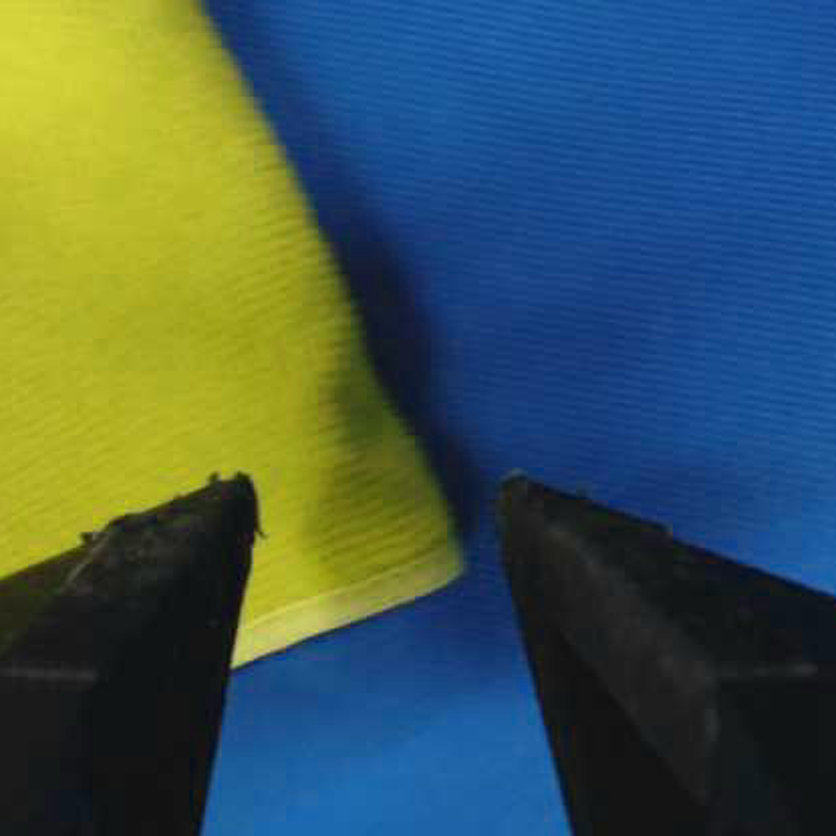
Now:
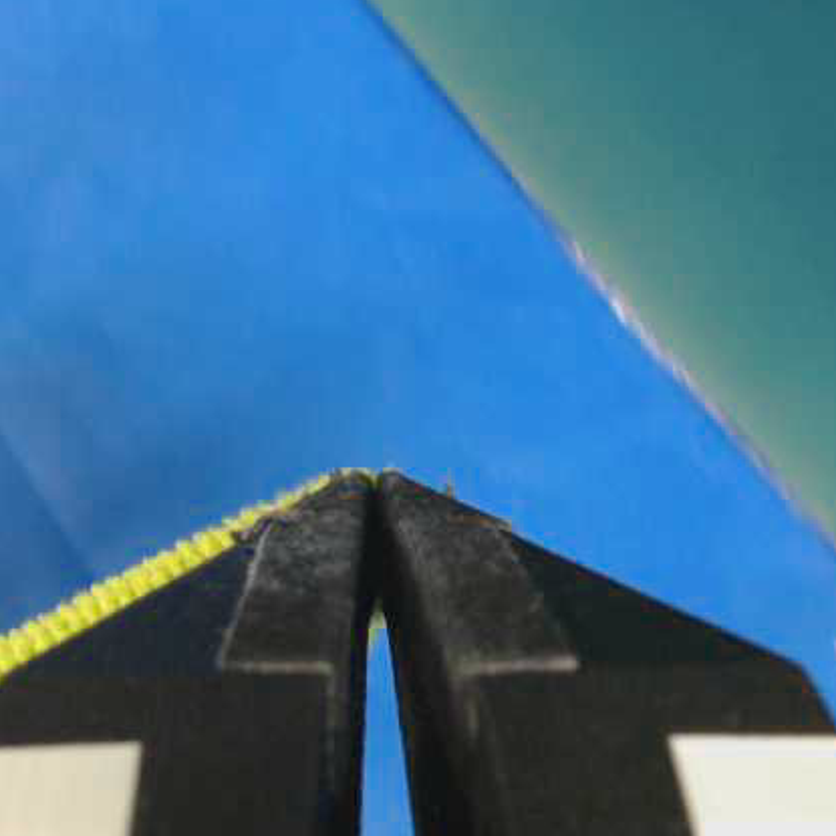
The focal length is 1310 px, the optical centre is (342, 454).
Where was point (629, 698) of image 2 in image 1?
on the gripper
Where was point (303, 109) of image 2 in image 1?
out of view
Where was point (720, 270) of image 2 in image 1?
out of view
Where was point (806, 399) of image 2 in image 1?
out of view
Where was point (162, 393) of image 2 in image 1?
out of view
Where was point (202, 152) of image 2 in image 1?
out of view
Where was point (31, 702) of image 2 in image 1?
on the gripper
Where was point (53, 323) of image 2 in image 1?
out of view
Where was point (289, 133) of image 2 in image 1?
out of view
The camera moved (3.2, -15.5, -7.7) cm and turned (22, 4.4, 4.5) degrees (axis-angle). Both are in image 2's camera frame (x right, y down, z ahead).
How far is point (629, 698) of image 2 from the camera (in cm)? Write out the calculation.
In image 1: it moves with the camera, so can't triangulate
Depth by eye ≈ 8.1 cm
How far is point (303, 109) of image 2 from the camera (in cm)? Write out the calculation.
In image 1: out of view, so can't triangulate
Depth by eye ≈ 41.0 cm
